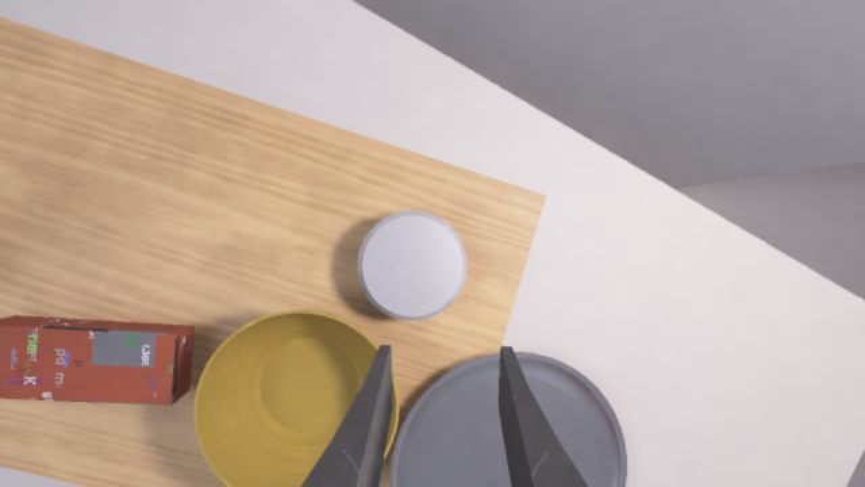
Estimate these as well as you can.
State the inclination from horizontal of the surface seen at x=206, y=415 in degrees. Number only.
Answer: 76
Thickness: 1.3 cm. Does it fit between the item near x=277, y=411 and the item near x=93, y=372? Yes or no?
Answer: Yes
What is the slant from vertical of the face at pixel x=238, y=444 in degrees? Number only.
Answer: 28
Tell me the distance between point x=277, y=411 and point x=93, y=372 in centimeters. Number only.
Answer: 13.2
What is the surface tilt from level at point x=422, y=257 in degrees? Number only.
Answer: 0
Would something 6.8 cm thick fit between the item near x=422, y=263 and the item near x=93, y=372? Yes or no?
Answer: Yes
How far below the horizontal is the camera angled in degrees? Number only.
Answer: 83
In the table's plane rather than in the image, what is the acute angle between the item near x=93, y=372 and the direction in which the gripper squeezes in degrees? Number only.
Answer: 4
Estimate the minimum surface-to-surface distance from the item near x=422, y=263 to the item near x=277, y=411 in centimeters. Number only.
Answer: 2.3
